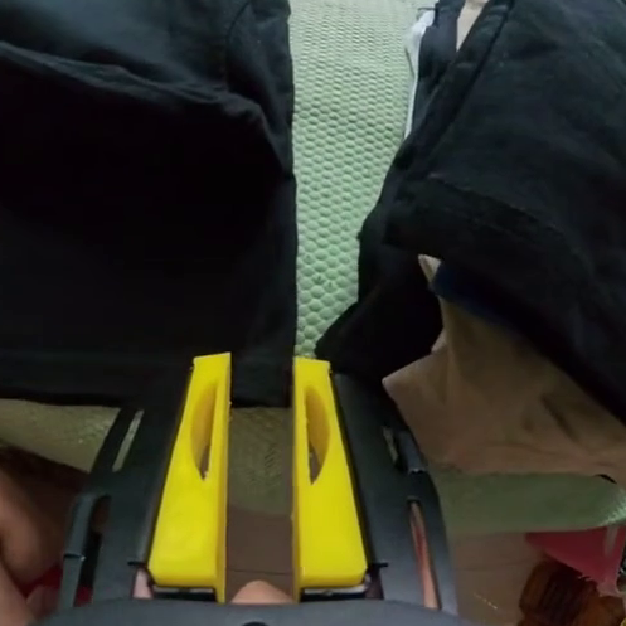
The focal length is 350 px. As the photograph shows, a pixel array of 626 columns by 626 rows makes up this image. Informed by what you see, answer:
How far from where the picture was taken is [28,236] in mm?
153

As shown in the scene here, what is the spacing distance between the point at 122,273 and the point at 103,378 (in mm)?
54

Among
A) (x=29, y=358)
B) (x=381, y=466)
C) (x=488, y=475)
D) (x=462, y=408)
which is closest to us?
(x=381, y=466)

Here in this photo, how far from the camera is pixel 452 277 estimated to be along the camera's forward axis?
11.1 centimetres

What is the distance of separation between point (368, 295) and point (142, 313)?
10.7cm

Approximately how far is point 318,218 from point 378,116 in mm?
94

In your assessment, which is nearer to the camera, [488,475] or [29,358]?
[29,358]

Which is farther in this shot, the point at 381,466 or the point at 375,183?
the point at 375,183

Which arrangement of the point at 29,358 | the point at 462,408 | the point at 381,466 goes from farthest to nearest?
the point at 29,358
the point at 462,408
the point at 381,466

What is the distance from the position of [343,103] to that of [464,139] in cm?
15.6

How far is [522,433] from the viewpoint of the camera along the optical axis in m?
0.135

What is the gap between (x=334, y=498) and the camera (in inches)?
2.71

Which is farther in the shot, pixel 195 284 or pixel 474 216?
pixel 195 284

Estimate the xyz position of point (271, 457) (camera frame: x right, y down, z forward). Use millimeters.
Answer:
(-20, 73, 167)

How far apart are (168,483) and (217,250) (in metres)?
0.124

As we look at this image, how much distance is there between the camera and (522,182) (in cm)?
7.9

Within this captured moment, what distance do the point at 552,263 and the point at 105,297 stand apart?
18.0cm

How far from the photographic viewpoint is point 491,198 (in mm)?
80

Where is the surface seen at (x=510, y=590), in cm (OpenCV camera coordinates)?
(53.0, 65.7, 62.6)

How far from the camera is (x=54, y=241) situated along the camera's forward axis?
15.6 centimetres

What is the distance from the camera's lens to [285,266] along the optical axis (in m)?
0.172

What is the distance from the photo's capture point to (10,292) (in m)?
0.147

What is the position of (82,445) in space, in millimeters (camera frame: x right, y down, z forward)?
(-128, 70, 157)
